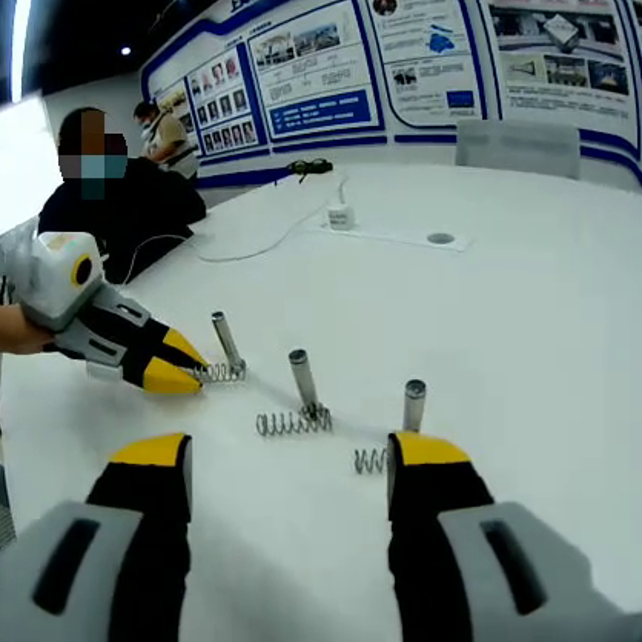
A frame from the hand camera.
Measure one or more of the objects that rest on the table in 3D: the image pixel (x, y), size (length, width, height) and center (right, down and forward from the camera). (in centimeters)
1. metal rod: [415, 392], [1.0, 0.8, 5.8], [5.5, 6.0, 17.9] cm
2. metal rod: [301, 372], [1.0, 0.8, 5.7], [-0.9, 4.6, 21.7] cm

